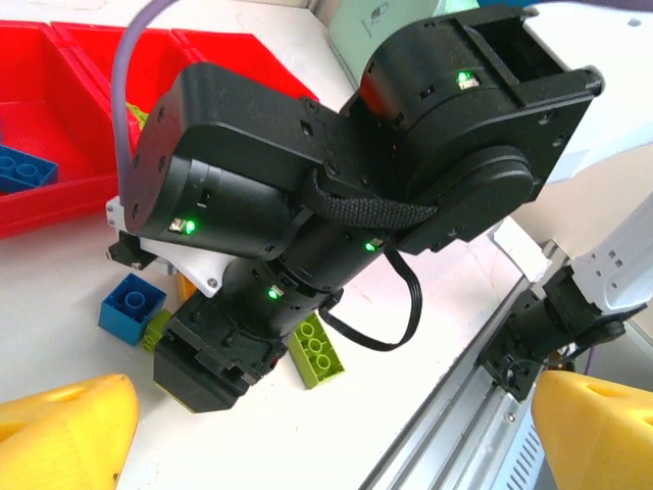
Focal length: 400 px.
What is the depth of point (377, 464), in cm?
34.5
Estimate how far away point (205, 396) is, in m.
0.240
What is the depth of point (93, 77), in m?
0.334
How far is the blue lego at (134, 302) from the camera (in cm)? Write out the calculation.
Physical span ≈ 4.5 cm
Edges: (113, 334), (147, 283)
Apparent span = √((147 - 113)² + (334 - 283)²) = 61 px
Distance from the camera = focal length · physical span / apparent span = 400 · 4.5 / 61 = 29.5 cm
